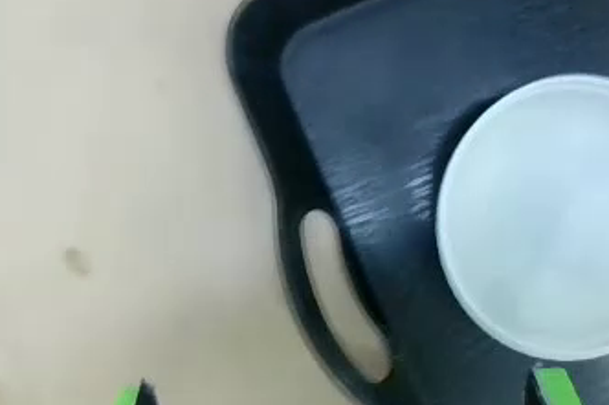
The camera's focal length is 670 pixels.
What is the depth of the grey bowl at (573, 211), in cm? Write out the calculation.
Physical size ≈ 11.7 cm
Edge pixels: (572, 74), (572, 360)
Size in the image = 360 - 74 = 286 px
Depth = focal length * physical size / size in the image = 670 * 11.7 / 286 = 27.4 cm
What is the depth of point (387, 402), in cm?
29.8
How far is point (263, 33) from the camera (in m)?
0.295
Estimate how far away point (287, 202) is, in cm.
28.9
